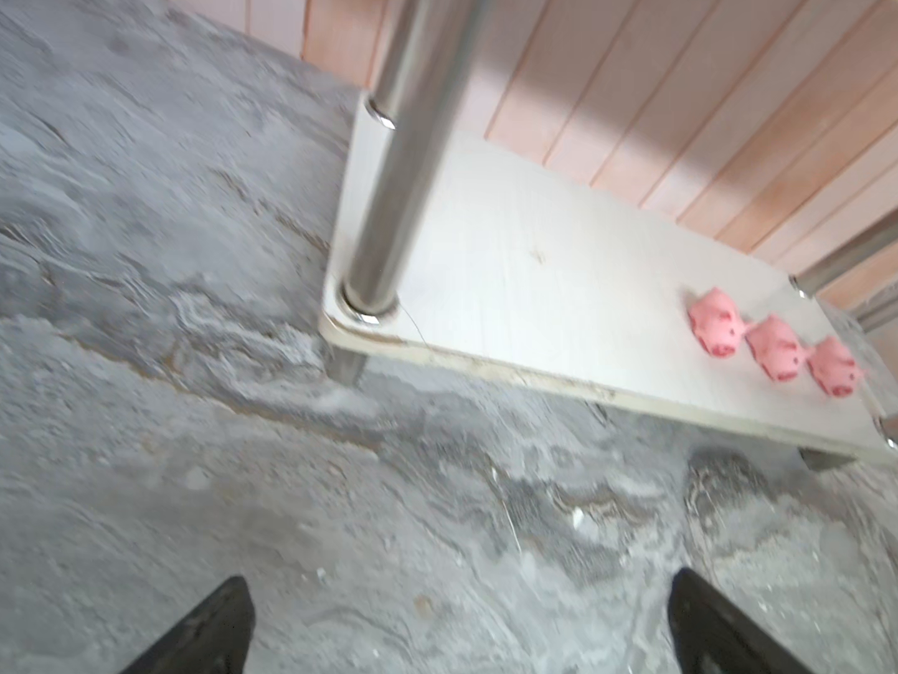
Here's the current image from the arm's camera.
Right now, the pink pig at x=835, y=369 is 0.393 meters from the gripper tips.
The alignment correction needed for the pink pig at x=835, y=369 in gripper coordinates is 0.305 meters right and 0.076 meters down.
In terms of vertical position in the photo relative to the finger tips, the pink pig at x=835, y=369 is further up.
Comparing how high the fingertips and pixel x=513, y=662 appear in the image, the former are higher.
